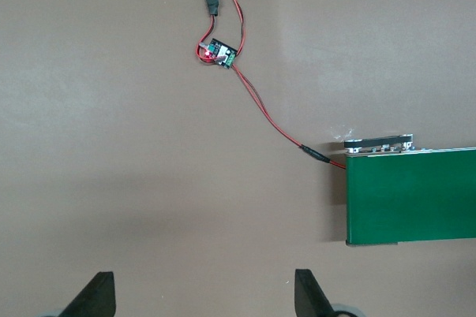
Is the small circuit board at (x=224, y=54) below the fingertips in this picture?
no
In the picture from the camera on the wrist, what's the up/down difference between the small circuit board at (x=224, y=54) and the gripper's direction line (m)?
0.216 up
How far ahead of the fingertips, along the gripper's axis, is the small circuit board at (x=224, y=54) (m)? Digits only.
0.384
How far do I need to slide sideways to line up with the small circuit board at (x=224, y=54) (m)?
0.007 to the right
